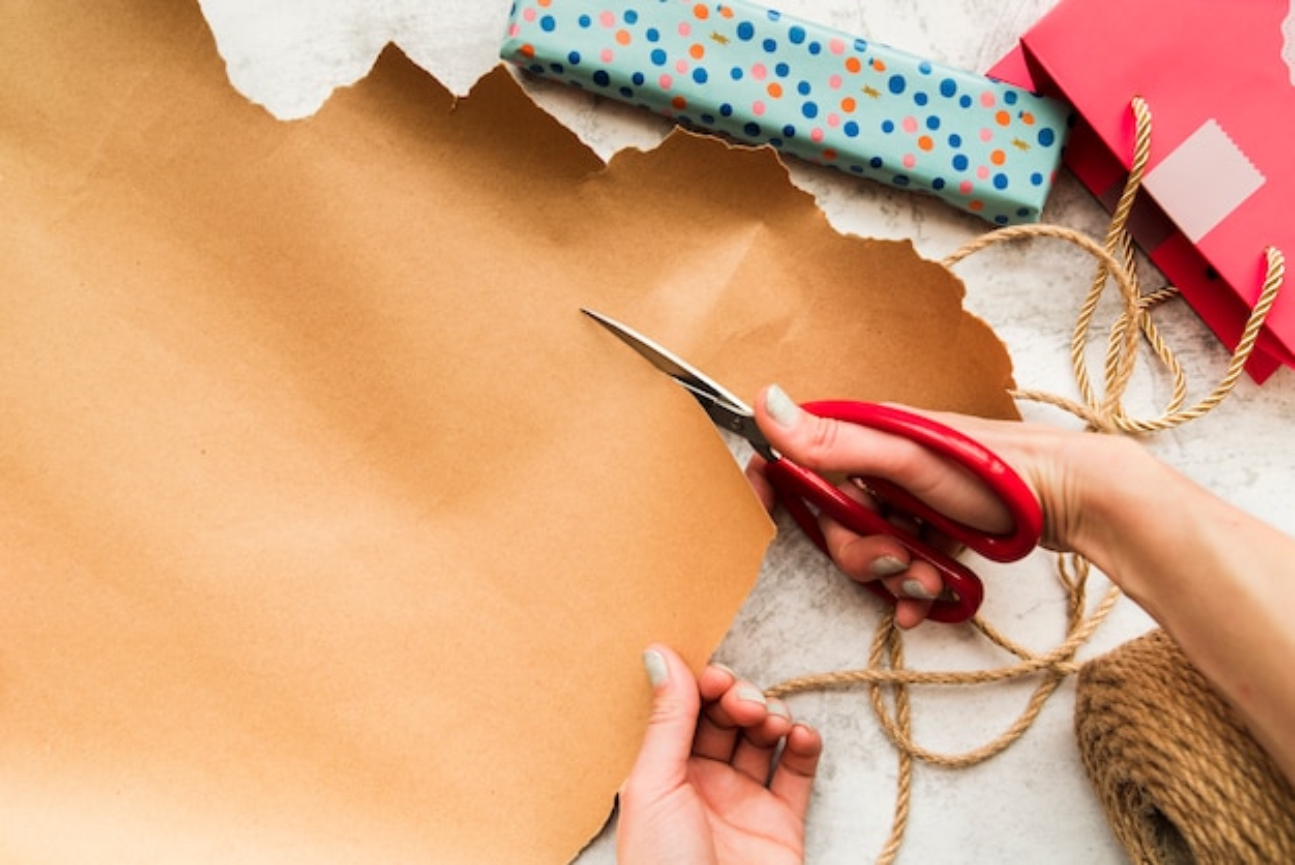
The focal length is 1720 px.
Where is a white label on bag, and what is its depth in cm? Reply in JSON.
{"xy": [1202, 181], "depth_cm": 73.7}
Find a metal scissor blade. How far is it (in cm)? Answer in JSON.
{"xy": [694, 385], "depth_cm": 70.7}
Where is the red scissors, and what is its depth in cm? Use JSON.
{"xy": [898, 499], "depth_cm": 70.8}
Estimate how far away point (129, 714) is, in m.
0.720
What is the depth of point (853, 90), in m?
0.750
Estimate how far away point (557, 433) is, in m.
0.730
